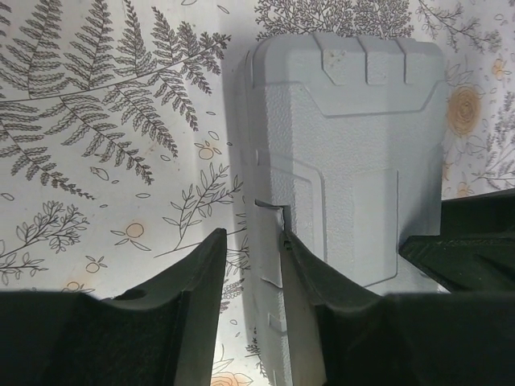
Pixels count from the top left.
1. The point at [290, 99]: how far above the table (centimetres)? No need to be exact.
5 centimeters
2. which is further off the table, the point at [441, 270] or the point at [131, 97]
The point at [441, 270]
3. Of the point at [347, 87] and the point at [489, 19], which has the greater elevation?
The point at [347, 87]
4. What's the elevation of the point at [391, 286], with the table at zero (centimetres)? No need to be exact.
5 centimeters
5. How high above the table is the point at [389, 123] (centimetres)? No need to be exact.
5 centimeters
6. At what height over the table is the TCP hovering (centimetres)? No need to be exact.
4 centimeters
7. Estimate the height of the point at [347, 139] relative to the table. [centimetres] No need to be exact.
5 centimeters
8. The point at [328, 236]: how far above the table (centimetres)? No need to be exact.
5 centimeters
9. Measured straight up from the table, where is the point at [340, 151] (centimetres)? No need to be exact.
5 centimeters
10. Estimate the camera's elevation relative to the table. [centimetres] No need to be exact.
17 centimeters
